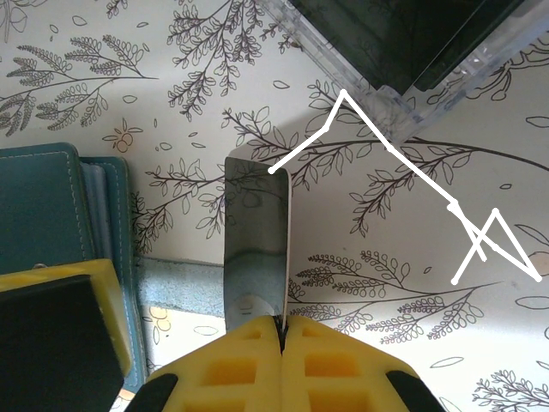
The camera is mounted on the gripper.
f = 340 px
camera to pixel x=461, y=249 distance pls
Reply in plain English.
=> The camera is separated from pixel x=461, y=249 by 10.5 centimeters.
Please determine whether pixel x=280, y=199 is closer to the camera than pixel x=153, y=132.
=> yep
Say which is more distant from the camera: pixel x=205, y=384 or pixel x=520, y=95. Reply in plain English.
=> Looking at pixel x=205, y=384 and pixel x=520, y=95, the one further back is pixel x=520, y=95.
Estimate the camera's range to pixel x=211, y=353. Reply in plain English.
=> From where the picture was taken, pixel x=211, y=353 is about 7.1 centimeters away.
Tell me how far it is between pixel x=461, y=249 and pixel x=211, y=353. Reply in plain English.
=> The Euclidean distance from pixel x=461, y=249 to pixel x=211, y=353 measures 8.2 centimeters.
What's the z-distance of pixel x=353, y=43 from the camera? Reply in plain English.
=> Seen from the camera, pixel x=353, y=43 lies at a depth of 10.3 centimeters.
